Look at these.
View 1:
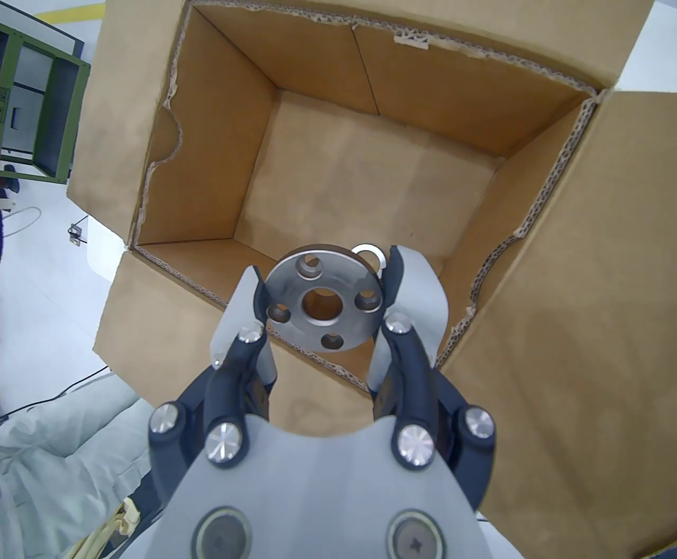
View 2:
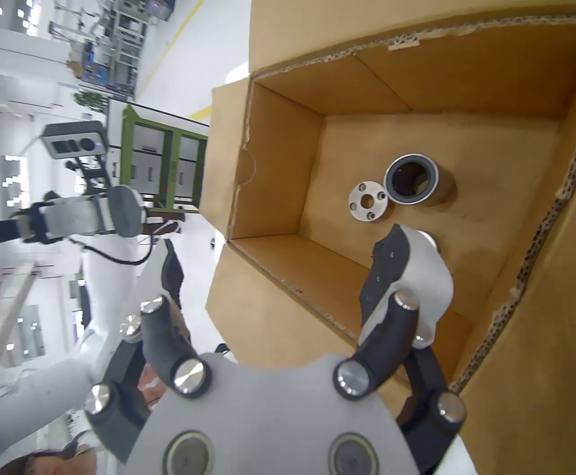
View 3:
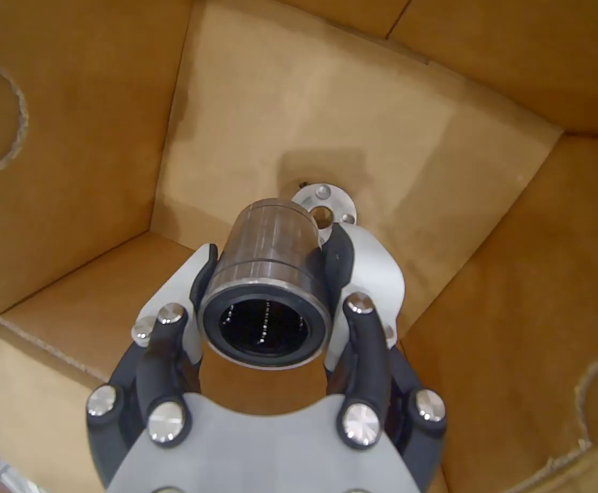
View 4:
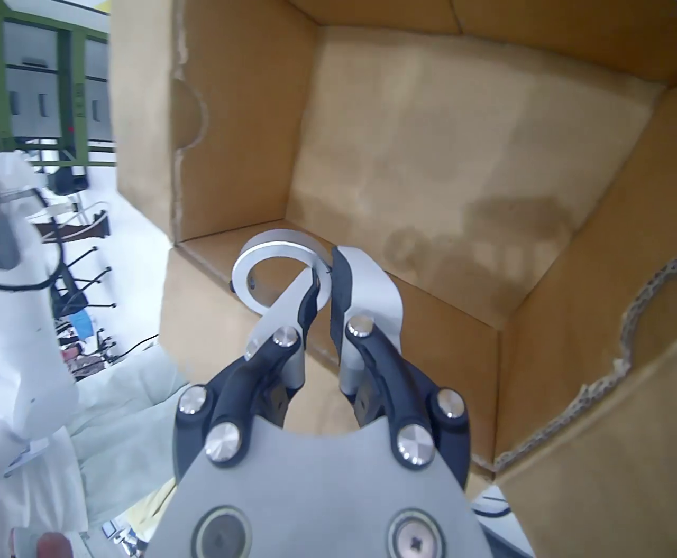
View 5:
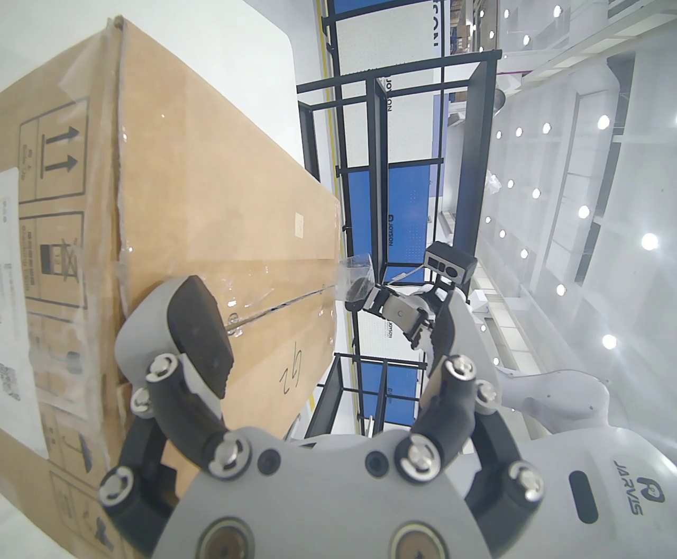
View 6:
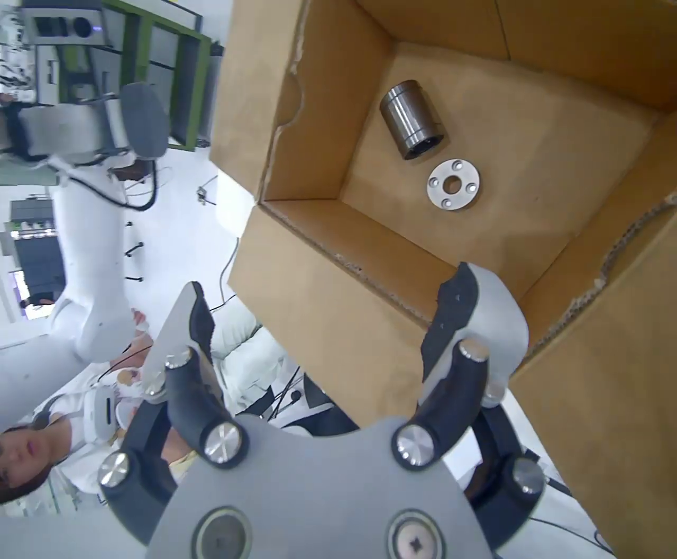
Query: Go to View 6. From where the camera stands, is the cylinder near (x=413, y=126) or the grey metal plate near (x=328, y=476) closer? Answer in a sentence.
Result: The grey metal plate is closer.
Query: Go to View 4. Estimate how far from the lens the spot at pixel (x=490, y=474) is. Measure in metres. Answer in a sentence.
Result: It's 0.125m away.
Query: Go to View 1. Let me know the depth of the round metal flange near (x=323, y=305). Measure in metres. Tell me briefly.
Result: Approximately 0.125m.
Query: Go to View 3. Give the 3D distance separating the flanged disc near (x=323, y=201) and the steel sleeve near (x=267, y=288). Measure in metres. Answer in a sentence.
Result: The distance is about 0.132m.
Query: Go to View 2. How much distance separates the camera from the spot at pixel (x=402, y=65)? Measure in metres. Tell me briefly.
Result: Around 0.171m.
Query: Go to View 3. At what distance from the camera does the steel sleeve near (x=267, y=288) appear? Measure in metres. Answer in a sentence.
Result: It's about 0.085m away.
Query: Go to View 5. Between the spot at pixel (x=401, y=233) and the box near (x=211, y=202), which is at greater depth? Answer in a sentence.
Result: I'd go with the spot at pixel (x=401, y=233).
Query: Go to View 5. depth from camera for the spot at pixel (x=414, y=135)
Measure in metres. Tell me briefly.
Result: Somewhere near 2.501m.
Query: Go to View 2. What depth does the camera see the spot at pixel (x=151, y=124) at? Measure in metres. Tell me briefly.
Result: Close to 1.483m.
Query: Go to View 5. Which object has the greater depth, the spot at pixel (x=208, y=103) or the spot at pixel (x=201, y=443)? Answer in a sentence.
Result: The spot at pixel (x=208, y=103) is the farther one.
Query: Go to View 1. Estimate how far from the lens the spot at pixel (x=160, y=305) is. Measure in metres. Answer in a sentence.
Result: The camera is 0.235m from the spot at pixel (x=160, y=305).
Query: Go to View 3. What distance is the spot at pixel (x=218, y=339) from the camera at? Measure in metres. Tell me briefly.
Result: About 0.095m from the camera.
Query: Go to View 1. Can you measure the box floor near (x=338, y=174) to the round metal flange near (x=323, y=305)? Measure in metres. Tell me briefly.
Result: Approximately 0.240m.
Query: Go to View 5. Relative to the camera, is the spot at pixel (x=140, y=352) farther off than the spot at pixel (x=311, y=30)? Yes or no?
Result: no
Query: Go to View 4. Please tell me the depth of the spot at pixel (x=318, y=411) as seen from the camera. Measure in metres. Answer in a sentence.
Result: The depth is 0.173m.
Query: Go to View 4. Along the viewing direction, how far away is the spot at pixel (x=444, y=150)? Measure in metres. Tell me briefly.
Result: Estimated at 0.221m.
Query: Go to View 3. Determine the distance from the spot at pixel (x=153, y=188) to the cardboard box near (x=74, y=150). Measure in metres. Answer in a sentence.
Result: It's about 0.099m.
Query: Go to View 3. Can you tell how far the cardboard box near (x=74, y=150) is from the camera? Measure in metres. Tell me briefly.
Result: Around 0.132m.
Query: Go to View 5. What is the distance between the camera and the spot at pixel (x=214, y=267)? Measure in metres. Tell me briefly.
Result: About 0.130m from the camera.
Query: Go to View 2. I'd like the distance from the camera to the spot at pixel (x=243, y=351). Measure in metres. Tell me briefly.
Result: Maybe 0.264m.
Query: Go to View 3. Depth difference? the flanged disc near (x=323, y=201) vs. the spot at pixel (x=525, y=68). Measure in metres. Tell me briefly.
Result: Close to 0.072m.
